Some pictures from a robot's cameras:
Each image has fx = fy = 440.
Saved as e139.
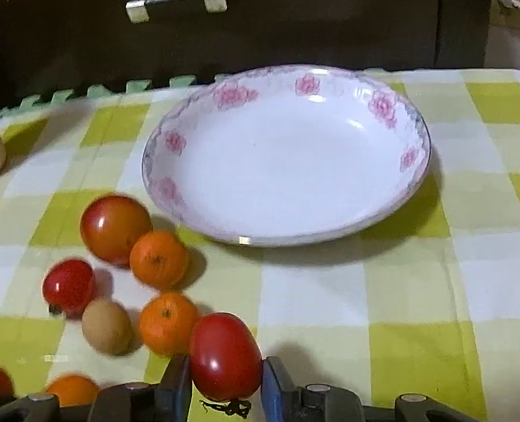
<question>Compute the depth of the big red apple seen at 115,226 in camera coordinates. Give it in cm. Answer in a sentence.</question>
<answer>The camera is 24 cm from the big red apple seen at 115,226.</answer>
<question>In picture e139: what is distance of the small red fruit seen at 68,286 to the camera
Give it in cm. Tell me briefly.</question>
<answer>Approximately 23 cm.</answer>
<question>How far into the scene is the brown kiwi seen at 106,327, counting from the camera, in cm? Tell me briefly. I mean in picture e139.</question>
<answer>Close to 21 cm.</answer>
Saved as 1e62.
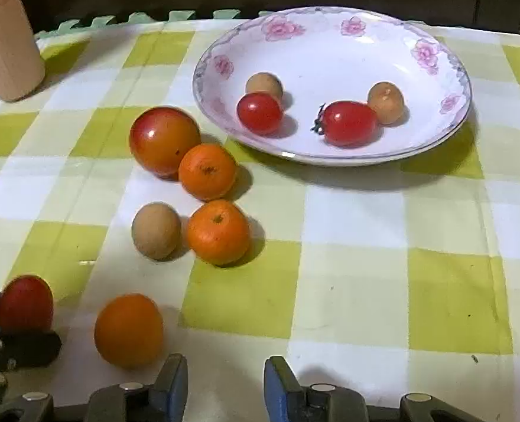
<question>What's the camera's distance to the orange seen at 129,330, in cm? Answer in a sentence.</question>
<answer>I'd say 18 cm.</answer>
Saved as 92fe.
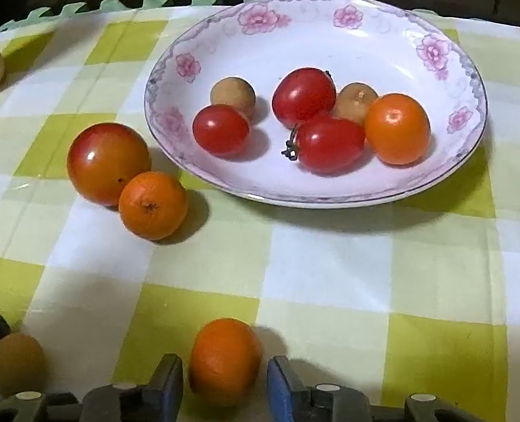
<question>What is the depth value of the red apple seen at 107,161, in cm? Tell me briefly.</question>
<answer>20 cm.</answer>
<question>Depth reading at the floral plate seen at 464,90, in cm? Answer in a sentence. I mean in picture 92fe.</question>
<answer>It's 22 cm away.</answer>
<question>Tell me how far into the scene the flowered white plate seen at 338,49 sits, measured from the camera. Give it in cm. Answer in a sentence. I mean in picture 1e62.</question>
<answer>The flowered white plate seen at 338,49 sits about 33 cm away.</answer>
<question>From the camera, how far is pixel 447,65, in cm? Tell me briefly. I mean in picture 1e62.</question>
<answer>28 cm or so.</answer>
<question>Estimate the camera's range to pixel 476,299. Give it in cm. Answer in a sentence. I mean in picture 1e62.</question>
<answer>That's 20 cm.</answer>
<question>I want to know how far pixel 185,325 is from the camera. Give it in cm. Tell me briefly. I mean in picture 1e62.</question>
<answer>Somewhere near 21 cm.</answer>
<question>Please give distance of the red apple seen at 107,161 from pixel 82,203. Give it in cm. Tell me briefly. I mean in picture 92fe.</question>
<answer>Approximately 4 cm.</answer>
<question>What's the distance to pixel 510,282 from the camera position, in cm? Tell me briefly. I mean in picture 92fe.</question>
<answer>Close to 18 cm.</answer>
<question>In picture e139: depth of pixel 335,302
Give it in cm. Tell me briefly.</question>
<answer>About 23 cm from the camera.</answer>
